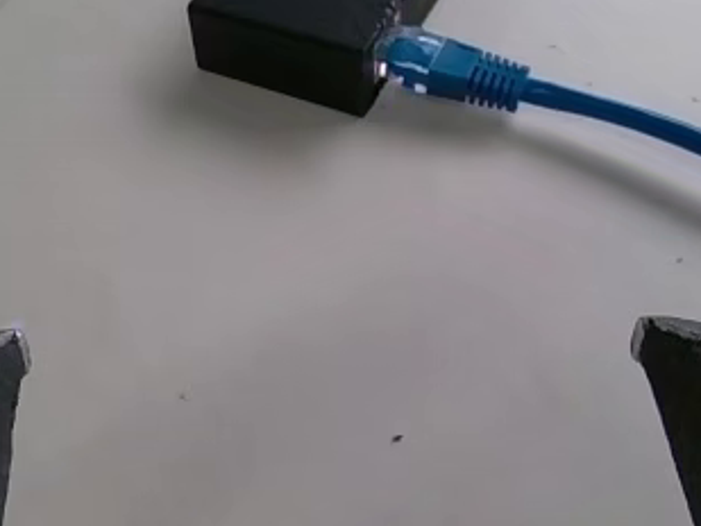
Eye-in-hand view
Give me the range from the camera to the plug at pixel 450,71. Answer in cm. Number only.
Answer:
20.8
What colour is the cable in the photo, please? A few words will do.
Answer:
Bright blue
What's the camera depth reading for pixel 438,524? Answer in cm. Number only.
Answer:
15.2
Would you say pixel 518,164 or pixel 187,368 is farther from the camera?
Answer:
pixel 518,164
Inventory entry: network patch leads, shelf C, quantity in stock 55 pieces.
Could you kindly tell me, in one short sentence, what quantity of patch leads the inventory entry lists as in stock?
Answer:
The entry lists 55 pieces in stock.
Work out how far the plug at pixel 450,71 is from pixel 196,182. Answer in cm. Number only.
Answer:
6.3
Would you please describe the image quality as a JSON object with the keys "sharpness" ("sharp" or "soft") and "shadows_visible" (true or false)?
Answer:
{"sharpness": "soft", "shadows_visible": true}
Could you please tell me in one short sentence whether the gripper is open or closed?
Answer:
The gripper is open, with its two fingers spread wide apart.
